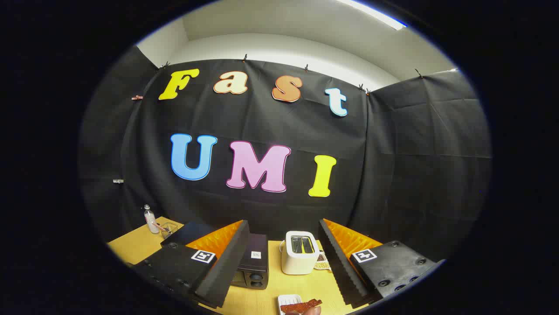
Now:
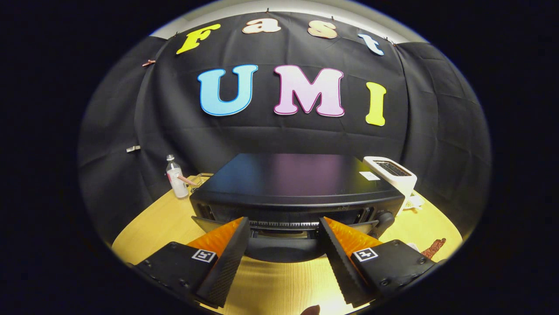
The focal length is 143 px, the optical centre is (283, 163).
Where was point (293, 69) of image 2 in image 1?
[246, 145]
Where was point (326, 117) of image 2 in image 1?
[269, 192]
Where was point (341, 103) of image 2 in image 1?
[284, 180]
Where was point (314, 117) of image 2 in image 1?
[259, 192]
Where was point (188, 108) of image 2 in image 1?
[162, 162]
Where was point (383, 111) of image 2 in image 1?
[329, 183]
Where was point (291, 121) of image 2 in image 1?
[240, 192]
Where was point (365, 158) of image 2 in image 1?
[287, 233]
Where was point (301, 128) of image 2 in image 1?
[248, 199]
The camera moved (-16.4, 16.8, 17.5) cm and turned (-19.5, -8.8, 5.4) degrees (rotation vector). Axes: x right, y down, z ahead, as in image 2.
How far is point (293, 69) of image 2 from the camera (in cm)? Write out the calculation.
Same point in image 1: (246, 145)
Lens distortion: too large to triangulate
Depth by eye ~ 55.9 cm
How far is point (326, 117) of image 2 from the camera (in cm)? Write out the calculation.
Same point in image 1: (269, 192)
Lens distortion: too large to triangulate
Depth by eye ~ 65.1 cm
